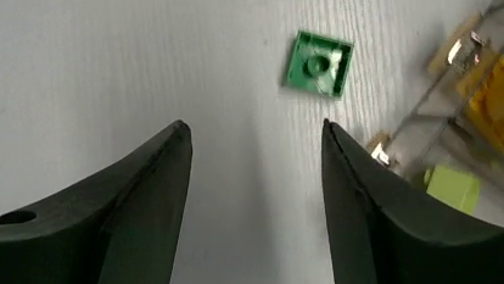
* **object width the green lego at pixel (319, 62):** 0.033 m
